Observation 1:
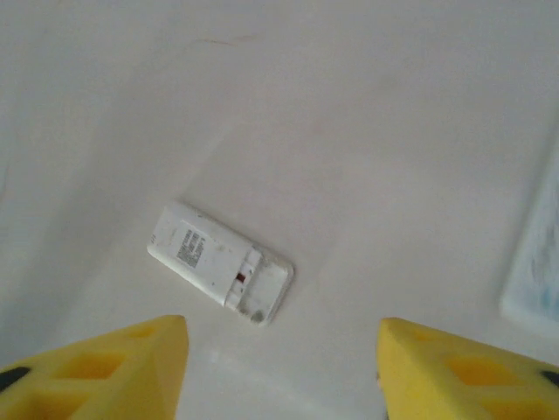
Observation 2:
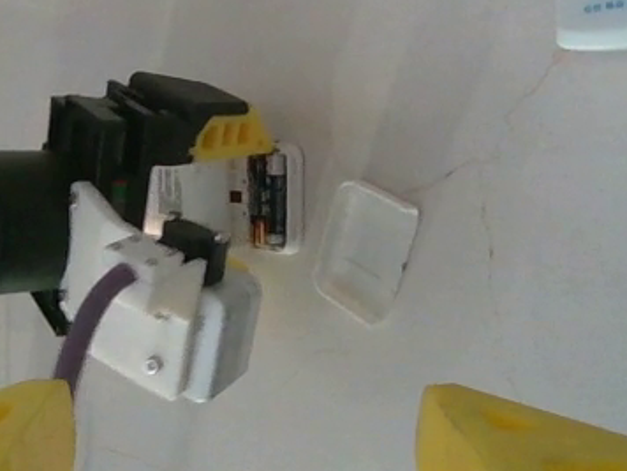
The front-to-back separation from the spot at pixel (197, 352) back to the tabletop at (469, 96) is 4 cm.
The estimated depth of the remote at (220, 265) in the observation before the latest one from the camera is 27 cm.
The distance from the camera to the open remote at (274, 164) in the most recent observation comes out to 33 cm.
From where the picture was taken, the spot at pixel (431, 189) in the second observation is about 28 cm away.
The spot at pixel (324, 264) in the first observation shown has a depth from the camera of 26 cm.
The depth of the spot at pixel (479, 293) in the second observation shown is 28 cm.
